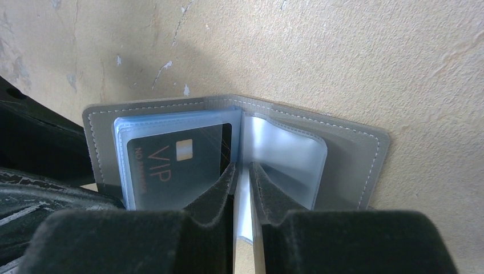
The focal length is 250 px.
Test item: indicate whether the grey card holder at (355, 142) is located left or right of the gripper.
right
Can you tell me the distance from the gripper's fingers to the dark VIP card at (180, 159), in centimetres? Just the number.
3.9
